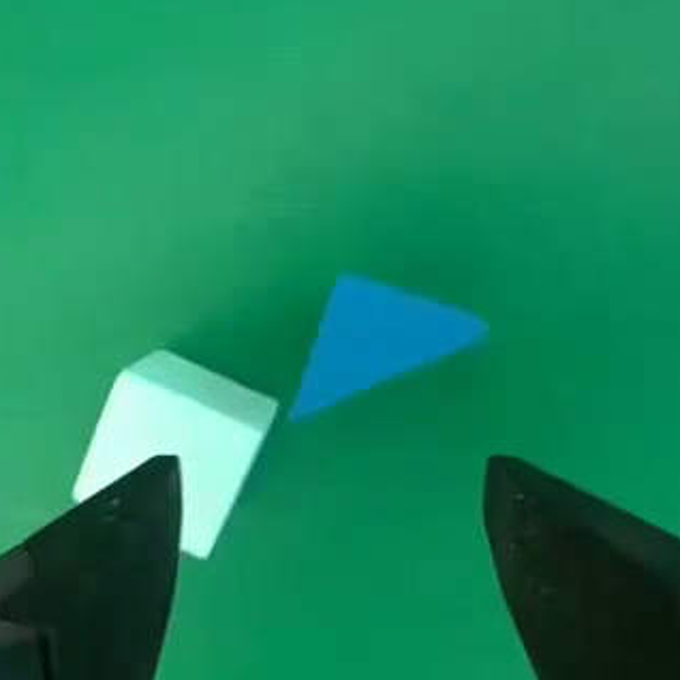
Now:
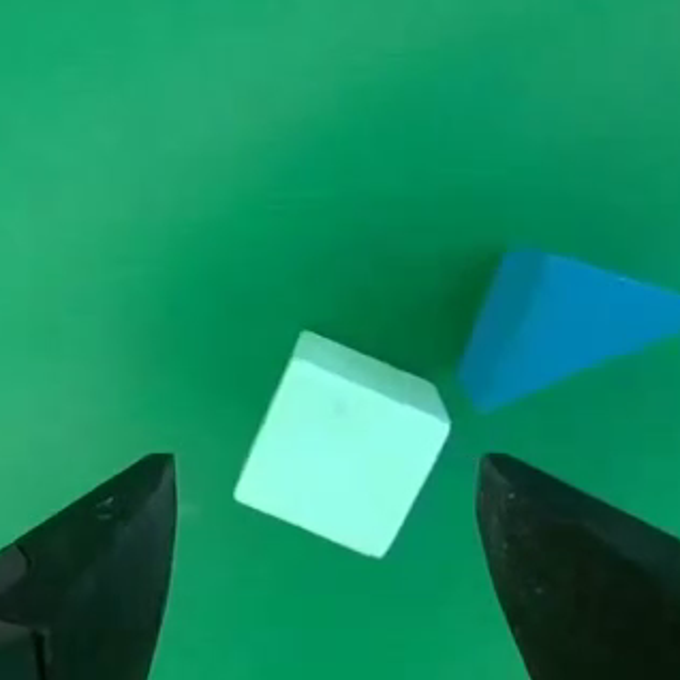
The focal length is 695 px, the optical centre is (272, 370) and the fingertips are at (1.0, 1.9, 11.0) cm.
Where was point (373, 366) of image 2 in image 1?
[198, 377]
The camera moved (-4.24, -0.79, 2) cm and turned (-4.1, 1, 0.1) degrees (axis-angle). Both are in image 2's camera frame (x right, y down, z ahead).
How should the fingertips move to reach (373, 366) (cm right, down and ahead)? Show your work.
Same point in image 1: (198, 377)
Lens distortion: small
With the camera's turn undone = (198, 377) rotated by (4.1, -1, -0.1) degrees = (186, 327)
Parallax in x = 186 - 373 = -187 px
Pixels from centre = 186 - 272 = -86 px
Depth = (focal length · move right - pixels from centre · move ahead) / parallax = (695 · (-4.24) - (-86) · 2) / (-187) = (-2946.8 - (-172)) / (-187) = -2774.8 / (-187) = 14.8 cm
Right of the camera = (x - centre x) · depth / focal length = (373 - 272) · 14.8 / 695 = 2.2 cm
Down from the camera = (y - centre y) · depth / focal length = (366 - 370) · 14.8 / 695 = -0.1 cm
From the fingertips = (right, down, depth) - fingertips = (2.2, -0.1, 14.8) - (1.0, 1.9, 11.0) = (1.2, -2.0, 3.8) cm
Between the fingers? no
